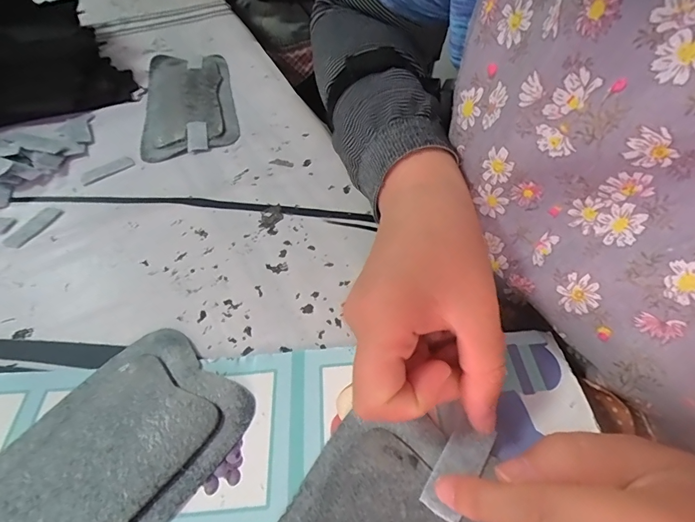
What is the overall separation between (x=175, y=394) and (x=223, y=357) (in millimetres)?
32

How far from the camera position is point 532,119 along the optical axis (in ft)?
0.62

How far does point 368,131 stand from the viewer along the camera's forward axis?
0.836 feet

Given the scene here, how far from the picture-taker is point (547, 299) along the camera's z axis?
0.23 m

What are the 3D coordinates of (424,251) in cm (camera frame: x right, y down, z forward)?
(3.6, -0.4, 18.6)

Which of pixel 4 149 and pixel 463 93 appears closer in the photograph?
pixel 463 93

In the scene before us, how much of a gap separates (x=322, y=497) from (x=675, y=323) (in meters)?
0.18

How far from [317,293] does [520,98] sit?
0.537 ft

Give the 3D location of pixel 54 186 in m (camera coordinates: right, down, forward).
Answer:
(-0.277, -0.071, 0.381)

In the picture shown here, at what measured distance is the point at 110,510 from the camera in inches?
7.45

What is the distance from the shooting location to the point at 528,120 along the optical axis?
19.1cm

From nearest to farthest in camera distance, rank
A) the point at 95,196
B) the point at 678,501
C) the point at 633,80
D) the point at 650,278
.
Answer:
the point at 678,501
the point at 633,80
the point at 650,278
the point at 95,196

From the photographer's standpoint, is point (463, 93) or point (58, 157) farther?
point (58, 157)

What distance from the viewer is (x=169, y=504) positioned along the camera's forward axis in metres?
0.19

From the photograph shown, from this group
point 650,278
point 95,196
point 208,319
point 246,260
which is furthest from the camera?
point 95,196

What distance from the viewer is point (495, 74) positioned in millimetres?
211

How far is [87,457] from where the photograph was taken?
20.5cm

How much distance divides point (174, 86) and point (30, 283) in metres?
0.32

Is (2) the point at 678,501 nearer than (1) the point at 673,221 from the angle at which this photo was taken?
Yes

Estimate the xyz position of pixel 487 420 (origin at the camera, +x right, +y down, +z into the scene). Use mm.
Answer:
(64, 73, 184)

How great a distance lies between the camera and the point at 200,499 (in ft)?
0.63

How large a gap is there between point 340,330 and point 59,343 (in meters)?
0.18

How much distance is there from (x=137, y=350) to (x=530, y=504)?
8.78 inches
